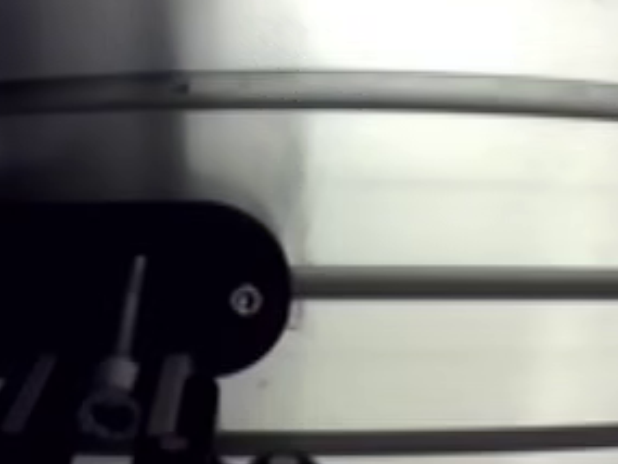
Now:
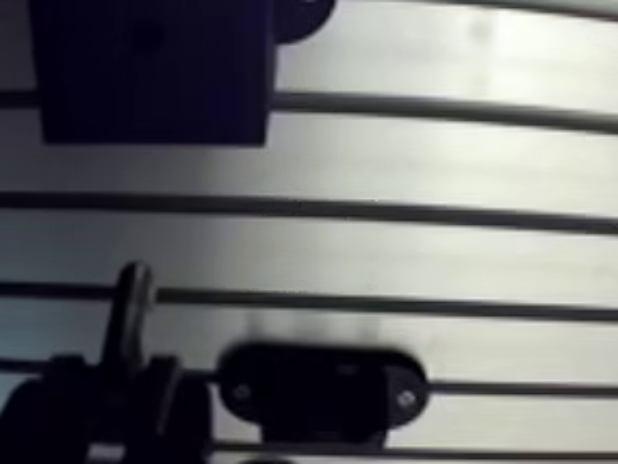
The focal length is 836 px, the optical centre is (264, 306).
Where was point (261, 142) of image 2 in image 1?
out of view
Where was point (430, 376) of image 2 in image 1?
[291, 258]
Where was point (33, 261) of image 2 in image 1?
out of view
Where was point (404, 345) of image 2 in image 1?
[231, 187]
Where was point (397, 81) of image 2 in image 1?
out of view
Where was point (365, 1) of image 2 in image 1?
out of view
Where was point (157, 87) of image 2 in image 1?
out of view
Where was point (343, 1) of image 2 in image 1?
out of view
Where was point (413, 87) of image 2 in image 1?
out of view
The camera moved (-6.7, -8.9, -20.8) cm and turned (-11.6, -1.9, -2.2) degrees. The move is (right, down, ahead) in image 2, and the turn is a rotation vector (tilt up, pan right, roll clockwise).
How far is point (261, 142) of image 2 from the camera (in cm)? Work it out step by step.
In image 1: out of view, so can't triangulate
Estimated depth: about 26.4 cm
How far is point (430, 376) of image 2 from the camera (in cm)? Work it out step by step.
In image 1: (291, 258)
Lens distortion: small
Without the rotation = (291, 258) rotated by (11.6, 1.9, 2.2) degrees = (325, 85)
Disparity in y = 85 - 376 = -291 px
Pixels from centre = 85 - 306 = -221 px
Depth = (focal length * move down - pixels from centre * move ahead) / disparity = (836 * (-8.9) - (-221) * (-20.8)) / (-291) = (-7440.4 - 4596.8) / (-291) = -12037.2 / (-291) = 41.4 cm
